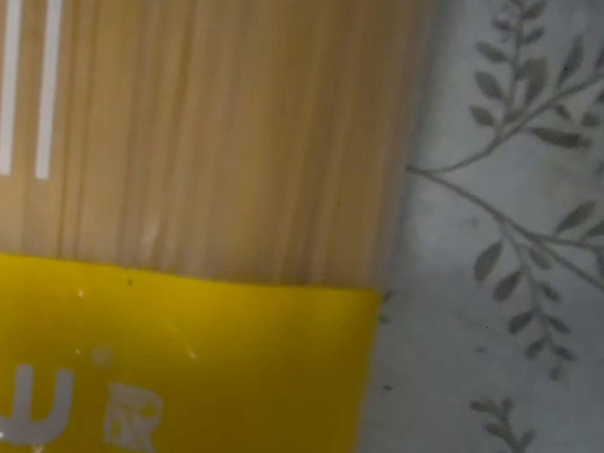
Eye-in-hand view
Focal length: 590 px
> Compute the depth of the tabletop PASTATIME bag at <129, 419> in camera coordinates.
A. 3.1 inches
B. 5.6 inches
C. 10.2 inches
A
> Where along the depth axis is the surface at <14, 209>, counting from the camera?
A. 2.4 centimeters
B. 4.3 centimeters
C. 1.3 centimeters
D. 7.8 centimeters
D
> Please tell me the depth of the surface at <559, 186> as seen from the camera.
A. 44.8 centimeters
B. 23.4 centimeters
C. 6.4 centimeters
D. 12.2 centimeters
D
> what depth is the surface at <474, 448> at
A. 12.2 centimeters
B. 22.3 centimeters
A
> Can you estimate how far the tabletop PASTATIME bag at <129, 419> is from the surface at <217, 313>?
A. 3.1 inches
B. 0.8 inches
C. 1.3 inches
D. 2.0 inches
B
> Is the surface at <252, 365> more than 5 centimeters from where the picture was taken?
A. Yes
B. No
A
